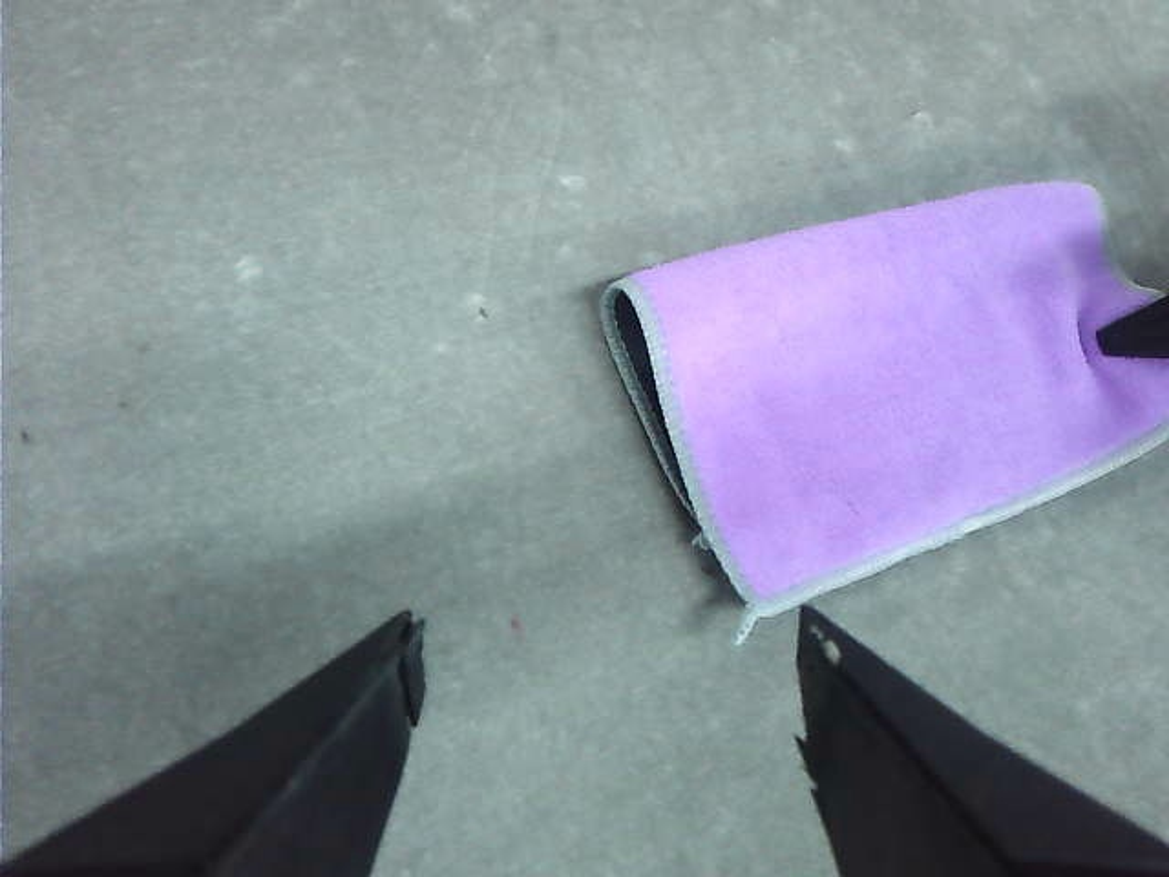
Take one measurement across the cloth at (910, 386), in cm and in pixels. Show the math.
Actual span ~ 13.0 cm
Endpoints: (838, 224), (974, 529)
Span in the image = sqrt((974 - 838)**2 + (529 - 224)**2) = 334 px
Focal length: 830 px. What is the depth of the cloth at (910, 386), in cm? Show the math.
Distance from the camera = focal length * actual span / span in the image = 830 * 13.0 / 334 = 32.3 cm
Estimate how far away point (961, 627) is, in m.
0.31
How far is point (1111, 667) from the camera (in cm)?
31.7
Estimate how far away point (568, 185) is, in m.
0.33
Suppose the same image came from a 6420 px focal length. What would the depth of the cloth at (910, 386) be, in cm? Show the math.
Distance from the camera = focal length * actual span / span in the image = 6420 * 13.0 / 334 = 249.9 cm
